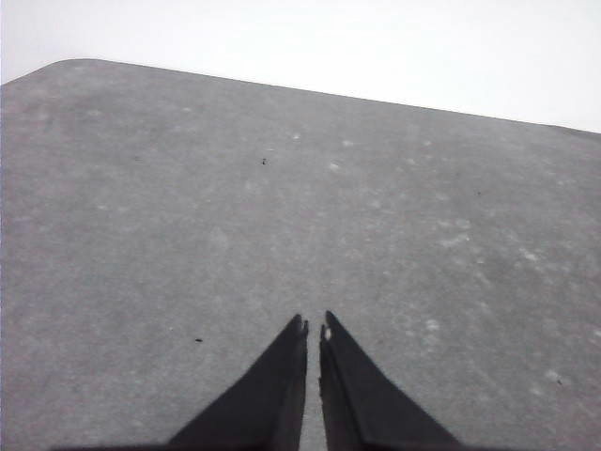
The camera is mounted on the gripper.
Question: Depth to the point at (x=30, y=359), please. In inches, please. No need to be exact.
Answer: 9 inches

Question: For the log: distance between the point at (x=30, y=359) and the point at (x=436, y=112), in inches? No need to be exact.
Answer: 25 inches

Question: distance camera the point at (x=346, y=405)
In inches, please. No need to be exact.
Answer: 3 inches

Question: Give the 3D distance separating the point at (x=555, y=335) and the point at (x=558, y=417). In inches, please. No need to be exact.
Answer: 3 inches

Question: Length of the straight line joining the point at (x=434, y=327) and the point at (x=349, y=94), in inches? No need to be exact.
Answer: 20 inches

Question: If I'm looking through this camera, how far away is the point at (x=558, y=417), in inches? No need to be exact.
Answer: 10 inches

